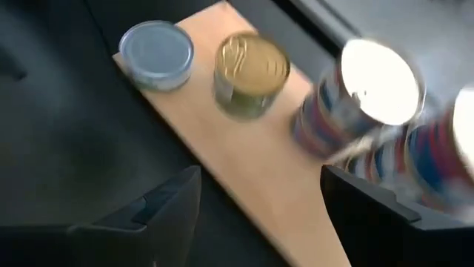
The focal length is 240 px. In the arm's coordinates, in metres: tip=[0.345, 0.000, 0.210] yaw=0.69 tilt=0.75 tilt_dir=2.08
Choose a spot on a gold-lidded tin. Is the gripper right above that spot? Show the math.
Gold-lidded tin: pixel (252, 63)
Spot straight below the gripper: (220, 211)
Gap right in the picture ≈ 0.021 m
Gap up in the picture ≈ 0.149 m
Picture right, in the arm's axes = (cos(yaw), sin(yaw)) = (cos(0.69), sin(0.69)) = (0.771, 0.637)
Picture up, in the arm's axes = (-sin(yaw), cos(yaw)) = (-0.637, 0.771)
Move = gap right × picture right + gap up × picture up = 0.021 × (0.771, 0.637) + 0.149 × (-0.637, 0.771) = (-0.079, 0.128) m
Goal = tip + move = (0.345, 0.000) + (-0.079, 0.128) = (0.266, 0.128) m
Length of the move = √((-0.079)² + 0.128²) = 0.150 m
Lined up (within 0.02 m)? 0.150 ≥ 0.02, so no
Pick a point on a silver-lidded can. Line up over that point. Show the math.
Silver-lidded can: pixel (155, 47)
Spot straight below the gripper: (220, 211)
Gap right in the picture ≈ -0.093 m
Gap up in the picture ≈ 0.187 m
Picture right, in the arm's axes = (cos(yaw), sin(yaw)) = (cos(0.69), sin(0.69)) = (0.771, 0.637)
Picture up, in the arm's axes = (-sin(yaw), cos(yaw)) = (-0.637, 0.771)
Move = gap right × picture right + gap up × picture up = -0.093 × (0.771, 0.637) + 0.187 × (-0.637, 0.771) = (-0.191, 0.085) m
Goal = tip + move = (0.345, 0.000) + (-0.191, 0.085) = (0.154, 0.085) m
Length of the move = √((-0.191)² + 0.085²) = 0.209 m
Lined up already (within 0.02 m)? 0.209 ≥ 0.02, so no
